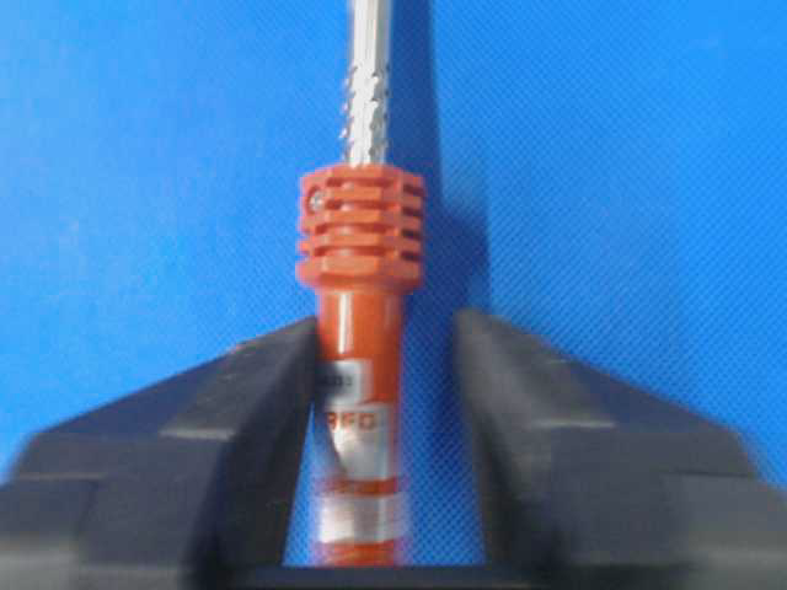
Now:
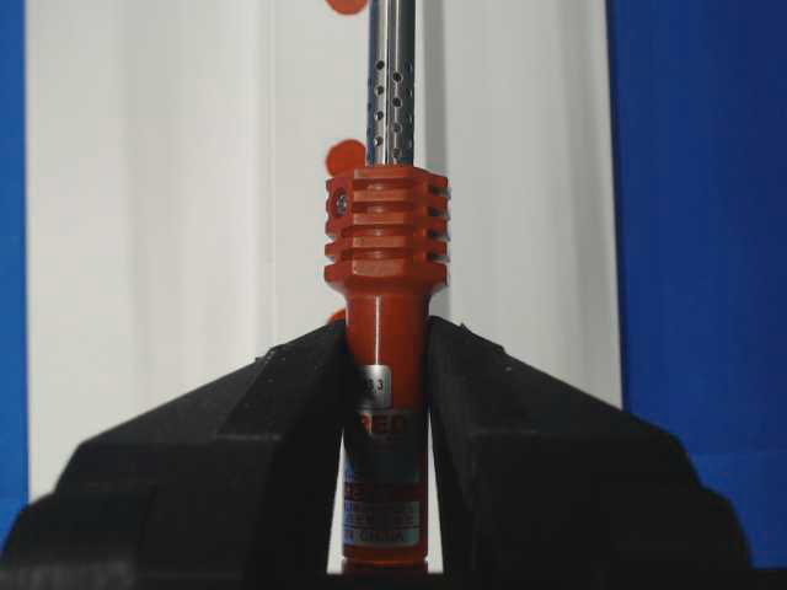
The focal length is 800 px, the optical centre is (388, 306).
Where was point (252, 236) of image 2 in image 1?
out of view
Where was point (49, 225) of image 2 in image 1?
out of view
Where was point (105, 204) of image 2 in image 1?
out of view
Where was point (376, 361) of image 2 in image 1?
moved
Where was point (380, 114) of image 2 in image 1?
moved
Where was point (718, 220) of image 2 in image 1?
out of view
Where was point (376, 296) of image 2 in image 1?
moved
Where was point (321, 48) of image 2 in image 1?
out of view
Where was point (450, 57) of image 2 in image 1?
out of view
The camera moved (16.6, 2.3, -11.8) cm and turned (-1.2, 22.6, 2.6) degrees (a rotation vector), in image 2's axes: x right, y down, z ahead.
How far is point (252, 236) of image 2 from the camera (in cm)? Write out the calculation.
Same point in image 1: out of view, so can't triangulate
Depth by eye ≈ 30.6 cm
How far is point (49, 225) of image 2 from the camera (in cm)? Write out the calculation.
Same point in image 1: out of view, so can't triangulate
Depth by eye ≈ 29.4 cm
